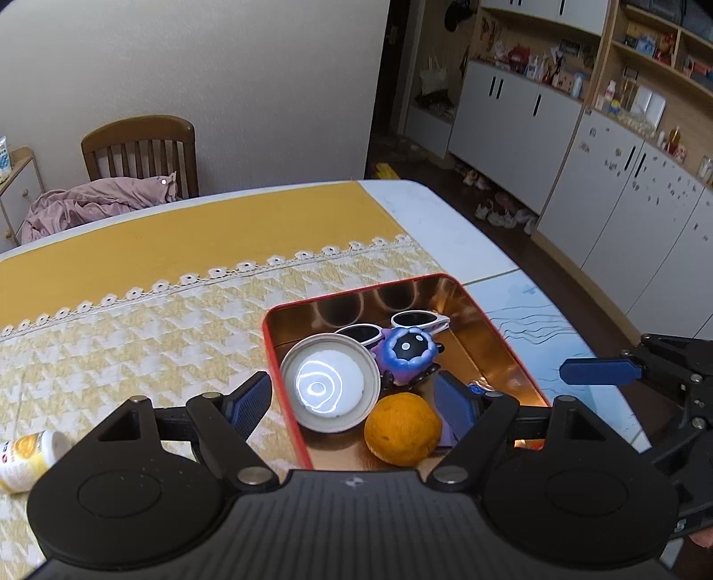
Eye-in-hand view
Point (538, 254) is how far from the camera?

72.4 inches.

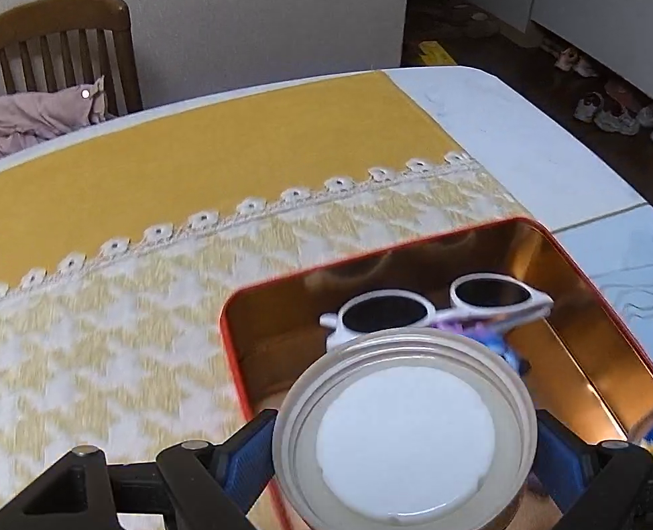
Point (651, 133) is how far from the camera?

70.5 inches.

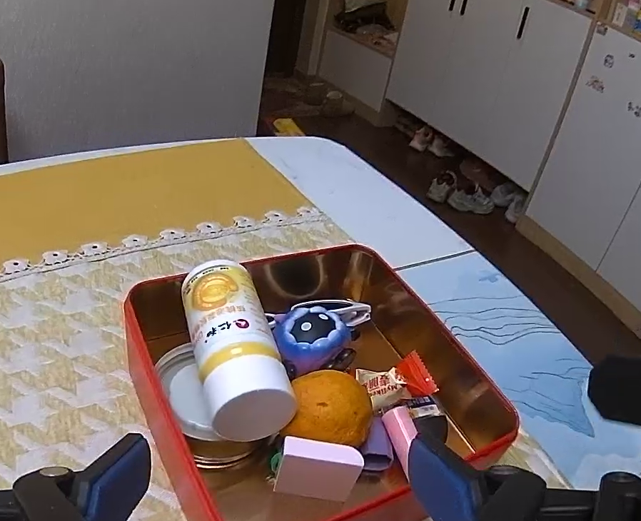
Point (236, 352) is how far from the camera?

10.4 inches.

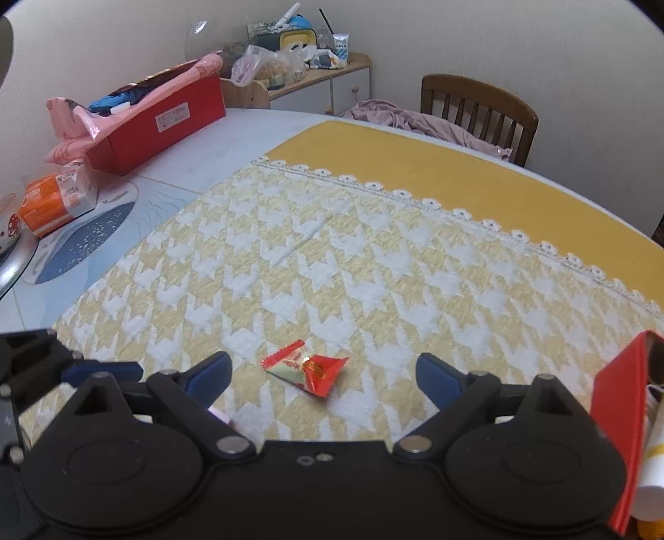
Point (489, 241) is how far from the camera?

10.9 inches.

